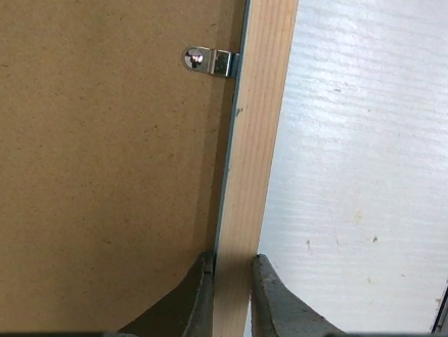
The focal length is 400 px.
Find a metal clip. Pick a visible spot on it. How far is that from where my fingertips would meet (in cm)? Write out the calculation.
Where the fingertips would meet: pixel (234, 262), depth ~ 14.9 cm
Metal clip: pixel (216, 61), depth ~ 12.4 cm
Forward = object depth - fingertip depth = 12.4 - 14.9 = -2.5 cm
Right of the fingertips ~ -0.5 cm
Down from the fingertips ~ -6.5 cm
Straight-line distance = sqrt(forward**2 + right**2 + down**2) = sqrt((-2.5)**2 + (-0.5)**2 + (-6.5)**2) = 7.0 cm
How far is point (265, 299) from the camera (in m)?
0.098
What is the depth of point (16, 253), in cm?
13.9
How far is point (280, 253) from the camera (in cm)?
15.7
